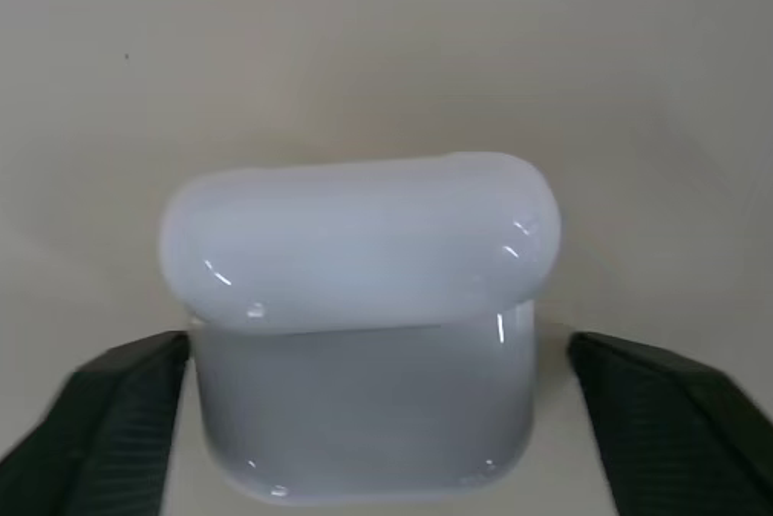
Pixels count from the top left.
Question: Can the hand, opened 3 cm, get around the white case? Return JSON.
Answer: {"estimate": false}

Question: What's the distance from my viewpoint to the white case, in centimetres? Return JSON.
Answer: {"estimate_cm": 8.1}

